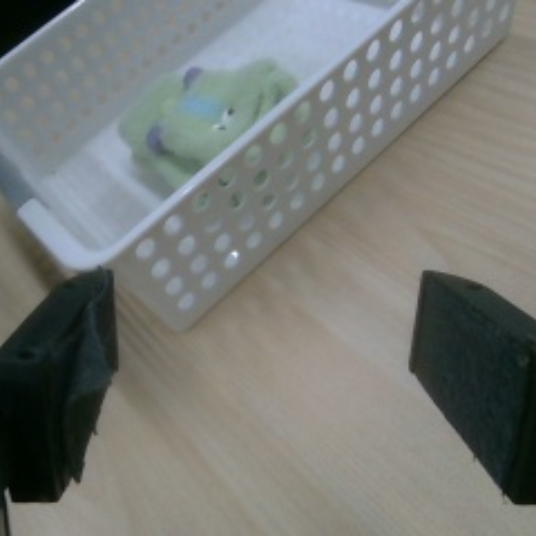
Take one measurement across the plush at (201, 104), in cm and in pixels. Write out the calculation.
Physical size ≈ 9.1 cm
Opposite edges: (136, 161), (251, 62)
Size in pixels = sqrt((251 - 136)^2 + (161 - 62)^2) = 152 px
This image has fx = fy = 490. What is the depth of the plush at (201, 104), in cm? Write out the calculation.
Depth = focal length * physical size / size in pixels = 490 * 9.1 / 152 = 29.3 cm
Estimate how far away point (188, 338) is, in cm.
25.0
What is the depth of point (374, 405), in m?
0.202
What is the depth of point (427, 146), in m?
0.263
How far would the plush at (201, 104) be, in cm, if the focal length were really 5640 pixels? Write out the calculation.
Depth = focal length * physical size / size in pixels = 5640 * 9.1 / 152 = 337.7 cm
